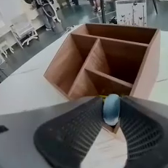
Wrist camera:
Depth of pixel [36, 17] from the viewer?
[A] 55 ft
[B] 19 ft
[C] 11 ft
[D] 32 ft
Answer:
C
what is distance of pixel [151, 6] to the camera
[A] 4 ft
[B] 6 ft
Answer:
B
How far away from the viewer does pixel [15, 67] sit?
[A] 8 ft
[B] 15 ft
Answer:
A
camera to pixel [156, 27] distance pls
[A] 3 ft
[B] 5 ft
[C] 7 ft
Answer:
B
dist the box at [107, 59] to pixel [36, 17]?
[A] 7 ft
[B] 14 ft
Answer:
B
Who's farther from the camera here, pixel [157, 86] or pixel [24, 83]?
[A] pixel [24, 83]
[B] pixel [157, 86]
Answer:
A
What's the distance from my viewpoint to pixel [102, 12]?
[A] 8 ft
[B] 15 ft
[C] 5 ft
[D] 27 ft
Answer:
C
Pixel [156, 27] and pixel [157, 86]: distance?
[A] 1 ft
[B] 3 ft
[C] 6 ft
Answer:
C
